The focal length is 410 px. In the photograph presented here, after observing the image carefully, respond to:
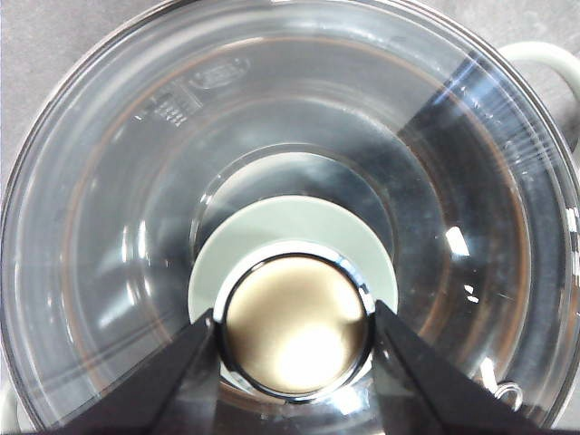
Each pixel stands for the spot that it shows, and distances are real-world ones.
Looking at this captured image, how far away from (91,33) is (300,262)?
0.279 metres

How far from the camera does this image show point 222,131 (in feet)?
0.810

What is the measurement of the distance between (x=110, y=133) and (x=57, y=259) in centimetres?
6.0

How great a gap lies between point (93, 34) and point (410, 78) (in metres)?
0.236

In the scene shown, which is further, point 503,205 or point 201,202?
point 201,202

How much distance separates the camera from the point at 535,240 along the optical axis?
0.186m

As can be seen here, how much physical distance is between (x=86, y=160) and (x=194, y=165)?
3.00 inches

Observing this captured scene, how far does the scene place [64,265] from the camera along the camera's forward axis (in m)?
0.187

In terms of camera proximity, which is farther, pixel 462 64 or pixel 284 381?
pixel 462 64

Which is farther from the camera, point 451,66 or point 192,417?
point 451,66

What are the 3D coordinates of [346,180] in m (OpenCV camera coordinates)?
(0.030, -0.024, 0.272)

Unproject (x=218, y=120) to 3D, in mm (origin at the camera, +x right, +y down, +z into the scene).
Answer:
(-48, -56, 238)

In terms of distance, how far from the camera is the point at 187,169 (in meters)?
0.249

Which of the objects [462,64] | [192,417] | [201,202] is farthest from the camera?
[201,202]

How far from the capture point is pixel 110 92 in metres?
0.170

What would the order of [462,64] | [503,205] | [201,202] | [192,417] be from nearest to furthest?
[192,417]
[462,64]
[503,205]
[201,202]

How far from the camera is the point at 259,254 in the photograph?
0.114m

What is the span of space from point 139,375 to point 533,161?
17.2cm

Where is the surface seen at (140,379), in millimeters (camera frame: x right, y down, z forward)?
(-33, 33, 84)

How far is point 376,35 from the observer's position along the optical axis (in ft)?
0.564

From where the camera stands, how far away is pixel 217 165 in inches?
10.26

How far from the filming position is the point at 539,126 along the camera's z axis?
0.564ft

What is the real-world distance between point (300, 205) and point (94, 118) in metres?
0.102
